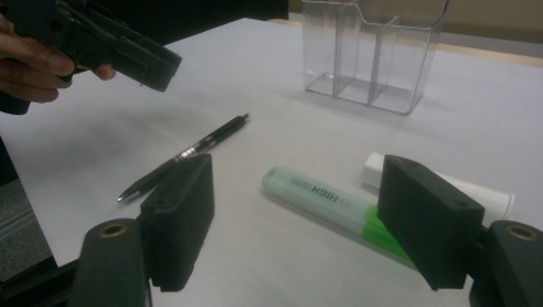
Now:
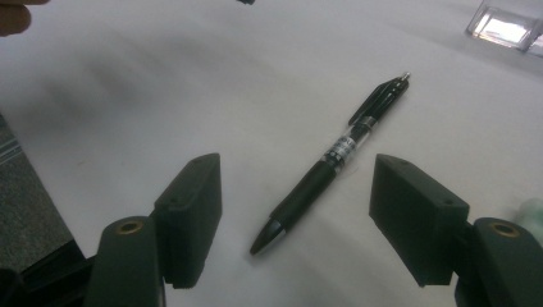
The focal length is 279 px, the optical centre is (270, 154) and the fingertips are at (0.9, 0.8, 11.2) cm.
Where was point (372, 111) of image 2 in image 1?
[213, 134]
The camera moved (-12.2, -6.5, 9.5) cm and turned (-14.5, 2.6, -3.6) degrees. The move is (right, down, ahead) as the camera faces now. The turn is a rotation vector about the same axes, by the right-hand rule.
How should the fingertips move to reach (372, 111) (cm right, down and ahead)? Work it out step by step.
Match in image 1: (213, 134)
Lens distortion: small
Without the rotation = (213, 134) rotated by (14.5, -2.6, 3.6) degrees = (200, 55)
Parallax in x = 200 - 372 = -172 px
Pixels from centre = 200 - 270 = -70 px
Depth = (focal length * move right - pixels from centre * move ahead) / parallax = (279 * (-12.2) - (-70) * 9.5) / (-172) = (-3403.8 - (-665)) / (-172) = -2738.8 / (-172) = 15.9 cm
Right of the camera = (x - centre x) * depth / focal length = (372 - 270) * 15.9 / 279 = 5.8 cm
Down from the camera = (y - centre y) * depth / focal length = (111 - 154) * 15.9 / 279 = -2.5 cm
From the fingertips = (right, down, depth) - fingertips = (5.8, -2.5, 15.9) - (0.9, 0.8, 11.2) = (4.9, -3.3, 4.7) cm
Is that point where the fingertips would close? no
